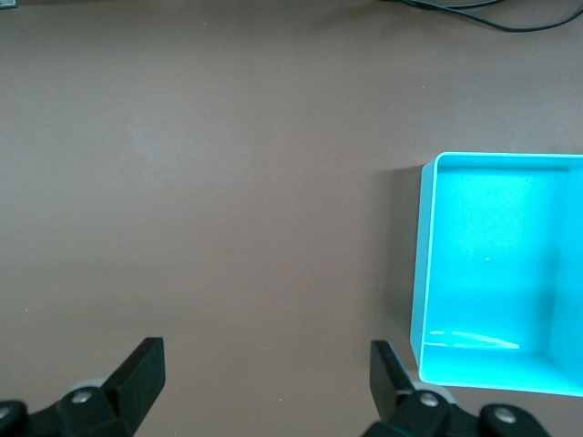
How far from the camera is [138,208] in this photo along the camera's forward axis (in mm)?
612

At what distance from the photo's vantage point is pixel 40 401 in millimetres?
665

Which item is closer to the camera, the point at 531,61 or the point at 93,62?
the point at 531,61

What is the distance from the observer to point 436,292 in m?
0.574

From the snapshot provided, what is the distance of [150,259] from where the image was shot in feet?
2.027

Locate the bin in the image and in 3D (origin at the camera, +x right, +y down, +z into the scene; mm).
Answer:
(428, 273), at (182, 72, 473)

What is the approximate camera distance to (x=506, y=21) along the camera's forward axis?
530mm

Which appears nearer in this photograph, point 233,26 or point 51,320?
point 233,26

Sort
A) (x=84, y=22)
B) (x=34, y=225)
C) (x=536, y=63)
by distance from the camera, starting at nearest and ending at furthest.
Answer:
(x=536, y=63)
(x=84, y=22)
(x=34, y=225)

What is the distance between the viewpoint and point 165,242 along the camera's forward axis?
61.3 centimetres

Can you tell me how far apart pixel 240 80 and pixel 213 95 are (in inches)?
2.02

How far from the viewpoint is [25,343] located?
656 mm

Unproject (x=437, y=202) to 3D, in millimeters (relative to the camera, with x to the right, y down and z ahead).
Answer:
(230, -28, 561)

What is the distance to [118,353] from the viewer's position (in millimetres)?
640

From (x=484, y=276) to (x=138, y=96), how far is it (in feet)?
2.116

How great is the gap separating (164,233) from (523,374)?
1.981ft

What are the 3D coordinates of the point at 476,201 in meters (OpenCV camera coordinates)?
(0.290, -0.029, 0.555)

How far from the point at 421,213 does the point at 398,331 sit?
20.3cm
